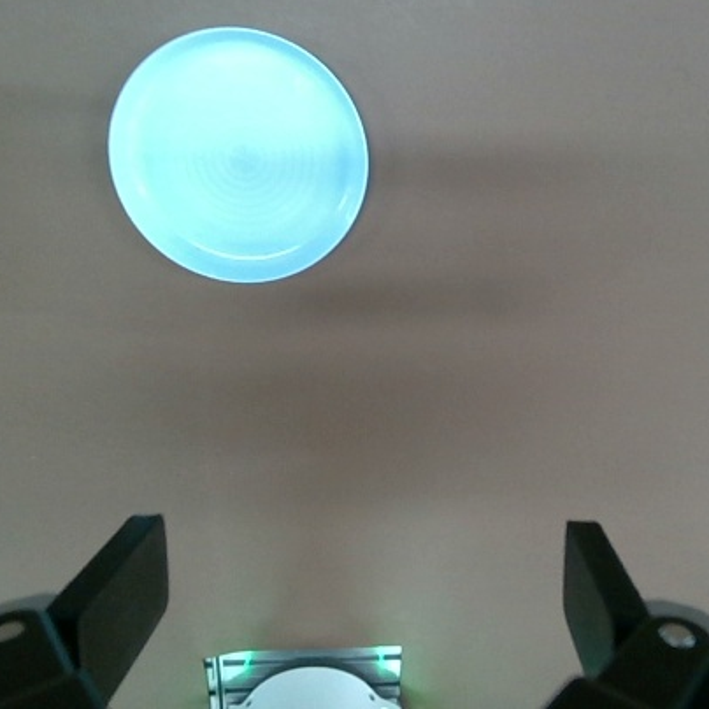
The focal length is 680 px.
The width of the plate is 19 cm.
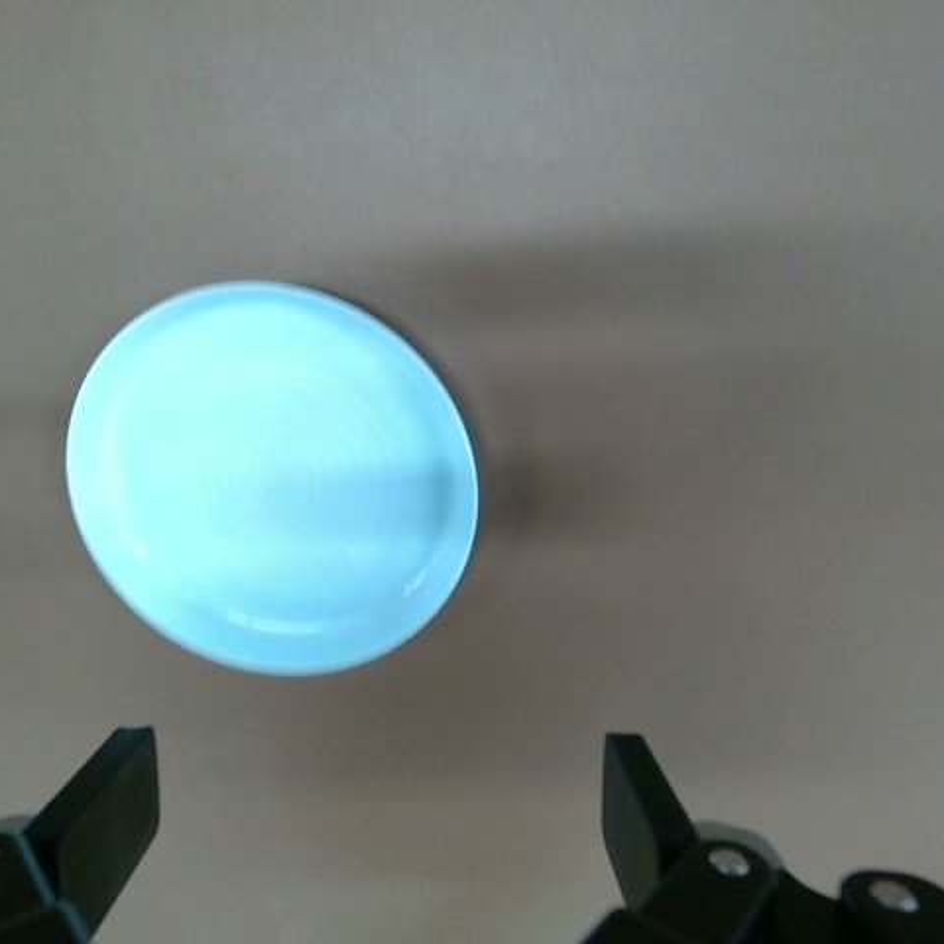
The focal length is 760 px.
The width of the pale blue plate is 19 cm.
